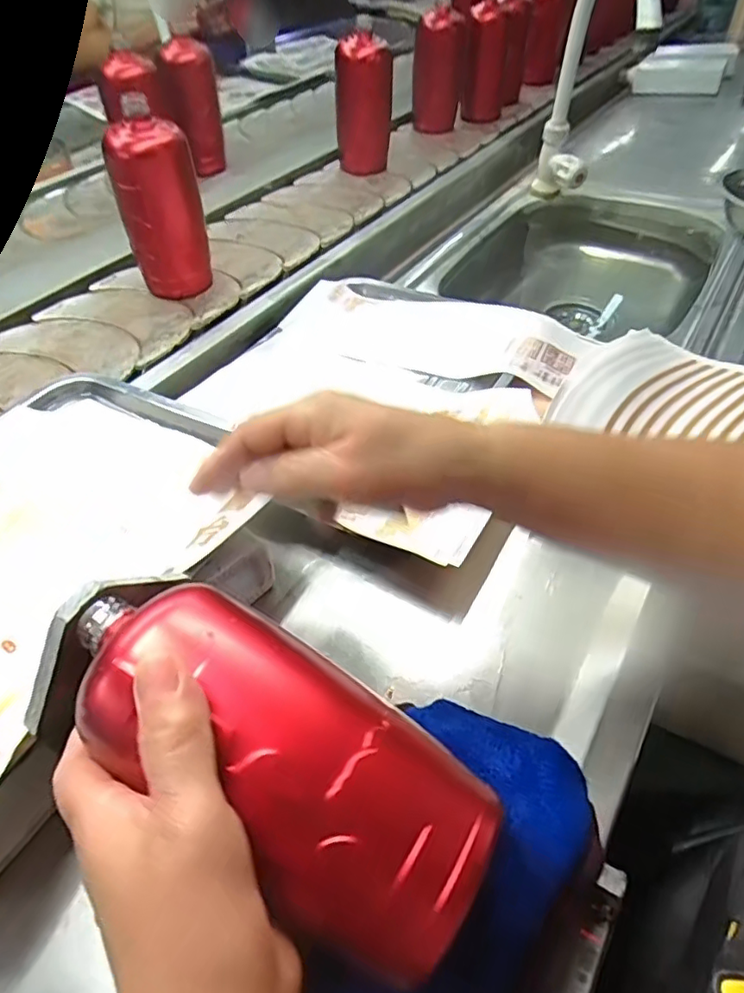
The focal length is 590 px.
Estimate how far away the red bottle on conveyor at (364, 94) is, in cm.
91.1
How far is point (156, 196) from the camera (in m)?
0.605
